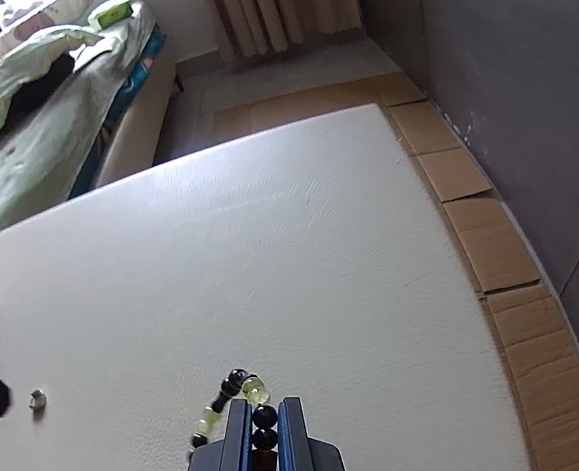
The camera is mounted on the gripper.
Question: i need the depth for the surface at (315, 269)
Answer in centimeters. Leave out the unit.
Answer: 20.9

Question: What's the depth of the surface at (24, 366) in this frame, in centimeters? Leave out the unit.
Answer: 21.5

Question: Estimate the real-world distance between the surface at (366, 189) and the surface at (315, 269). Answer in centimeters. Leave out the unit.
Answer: 6.6

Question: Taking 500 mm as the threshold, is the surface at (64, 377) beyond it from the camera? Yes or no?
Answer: no

